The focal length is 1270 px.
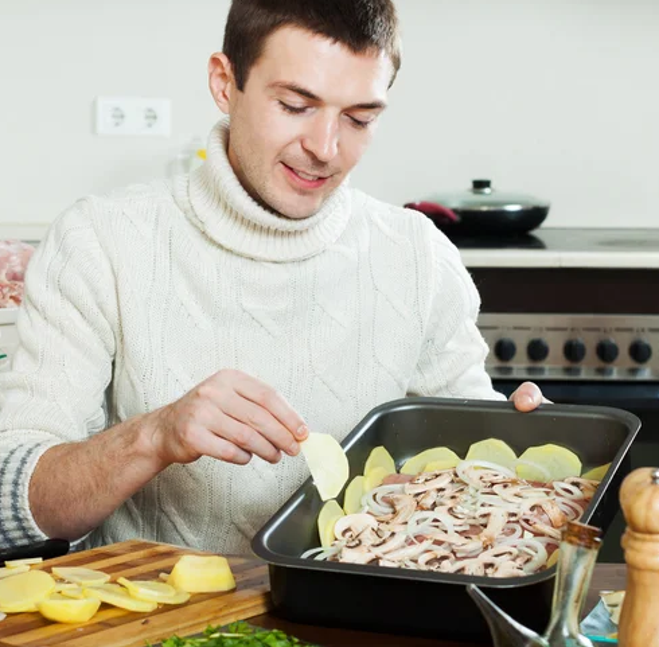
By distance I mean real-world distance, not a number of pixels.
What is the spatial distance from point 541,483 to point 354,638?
350 millimetres

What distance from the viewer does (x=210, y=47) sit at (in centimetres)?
340

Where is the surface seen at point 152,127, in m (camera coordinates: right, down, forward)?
(-0.47, -0.53, 3.41)

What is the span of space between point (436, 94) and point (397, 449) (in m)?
2.11

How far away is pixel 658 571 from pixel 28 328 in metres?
1.03

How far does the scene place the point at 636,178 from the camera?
134 inches

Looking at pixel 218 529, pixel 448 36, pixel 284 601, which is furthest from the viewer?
pixel 448 36

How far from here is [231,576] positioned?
1202mm

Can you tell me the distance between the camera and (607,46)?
336 centimetres

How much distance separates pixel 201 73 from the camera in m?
3.41

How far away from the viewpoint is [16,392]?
1.61m

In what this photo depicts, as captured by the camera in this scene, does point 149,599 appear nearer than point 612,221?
Yes

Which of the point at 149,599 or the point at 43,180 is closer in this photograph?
the point at 149,599

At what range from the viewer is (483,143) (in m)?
3.43

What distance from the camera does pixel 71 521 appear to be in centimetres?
150

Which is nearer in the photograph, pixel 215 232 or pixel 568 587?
pixel 568 587

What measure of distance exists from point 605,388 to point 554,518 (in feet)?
5.62

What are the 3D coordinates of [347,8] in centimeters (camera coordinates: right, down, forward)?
(2, -39, 158)

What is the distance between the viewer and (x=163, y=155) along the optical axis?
3.42 metres

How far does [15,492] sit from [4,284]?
37.8 inches

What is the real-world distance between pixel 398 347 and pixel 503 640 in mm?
952

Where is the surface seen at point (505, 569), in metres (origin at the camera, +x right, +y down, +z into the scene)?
(0.15, 0.21, 1.10)

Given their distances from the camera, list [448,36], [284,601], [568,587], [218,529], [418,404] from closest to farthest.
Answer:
[568,587] → [284,601] → [418,404] → [218,529] → [448,36]
